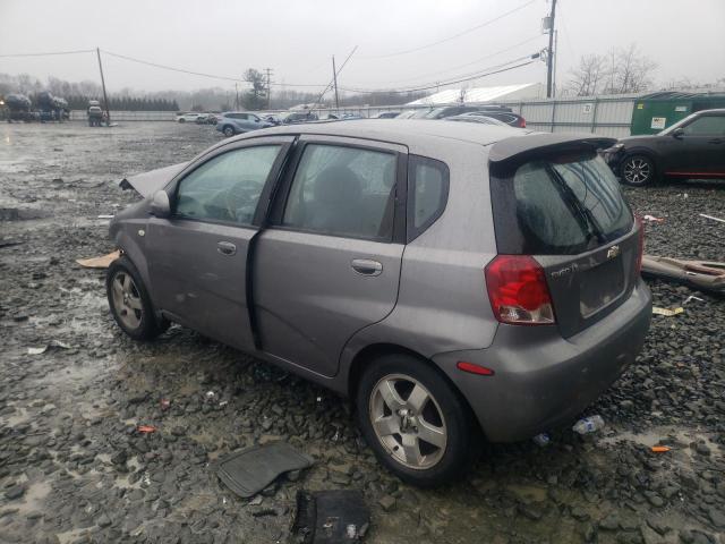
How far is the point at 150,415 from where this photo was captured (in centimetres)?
329

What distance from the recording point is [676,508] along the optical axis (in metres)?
2.46

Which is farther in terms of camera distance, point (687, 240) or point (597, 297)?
point (687, 240)

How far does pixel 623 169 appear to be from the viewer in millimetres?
11367

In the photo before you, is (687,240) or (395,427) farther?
(687,240)

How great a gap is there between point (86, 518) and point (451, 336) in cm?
190

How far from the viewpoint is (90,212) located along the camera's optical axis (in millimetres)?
9523

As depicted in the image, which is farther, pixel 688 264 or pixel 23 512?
pixel 688 264

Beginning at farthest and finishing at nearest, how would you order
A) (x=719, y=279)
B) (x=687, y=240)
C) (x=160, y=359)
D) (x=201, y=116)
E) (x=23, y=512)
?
(x=201, y=116), (x=687, y=240), (x=719, y=279), (x=160, y=359), (x=23, y=512)

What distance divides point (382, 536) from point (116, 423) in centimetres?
183

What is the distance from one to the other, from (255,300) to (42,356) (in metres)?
2.12

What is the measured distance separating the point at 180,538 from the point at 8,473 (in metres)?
1.14

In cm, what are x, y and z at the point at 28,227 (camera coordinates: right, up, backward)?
(-529, 71, -830)

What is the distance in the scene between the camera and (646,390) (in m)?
3.43

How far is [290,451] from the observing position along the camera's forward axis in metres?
2.93

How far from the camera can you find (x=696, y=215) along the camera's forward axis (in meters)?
8.30

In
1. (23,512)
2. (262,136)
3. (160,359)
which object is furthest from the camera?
(160,359)

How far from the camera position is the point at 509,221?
7.39 ft

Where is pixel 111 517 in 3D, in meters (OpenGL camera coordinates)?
(-1.18, -1.15, -2.46)

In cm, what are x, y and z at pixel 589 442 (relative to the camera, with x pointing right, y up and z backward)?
(128, -96, -296)

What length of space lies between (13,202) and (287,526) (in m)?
10.8

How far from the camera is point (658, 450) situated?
2.86m

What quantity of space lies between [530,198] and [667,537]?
5.26 feet
